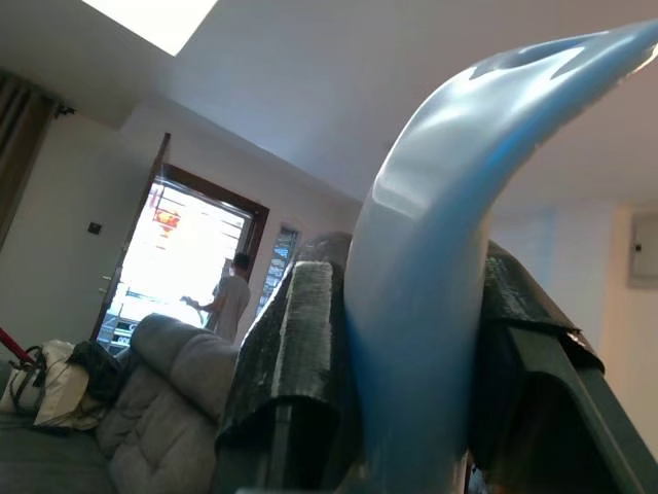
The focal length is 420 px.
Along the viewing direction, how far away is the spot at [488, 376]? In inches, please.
That's 2.4 inches.
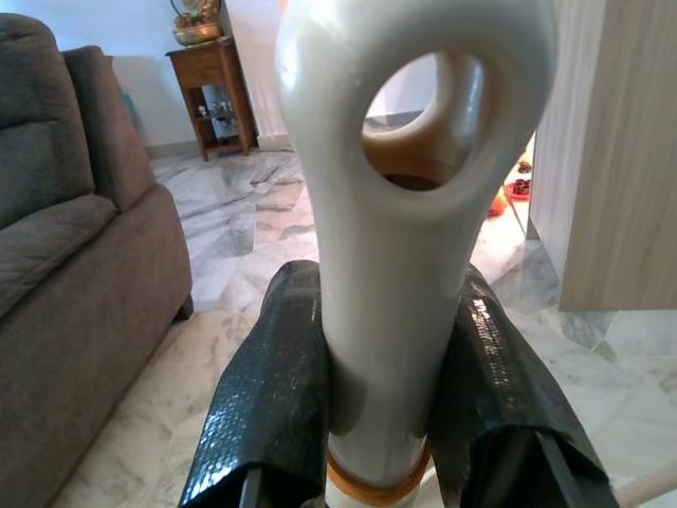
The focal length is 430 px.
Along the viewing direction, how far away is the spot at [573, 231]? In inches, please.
That's 41.5 inches.
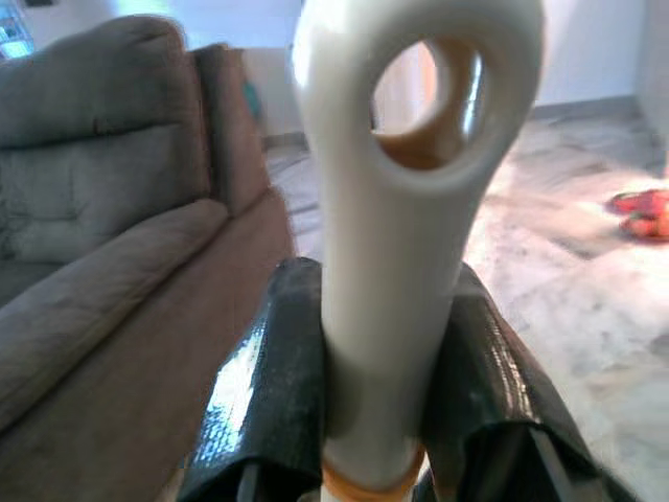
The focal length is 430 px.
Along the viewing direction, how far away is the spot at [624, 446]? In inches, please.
That's 32.7 inches.
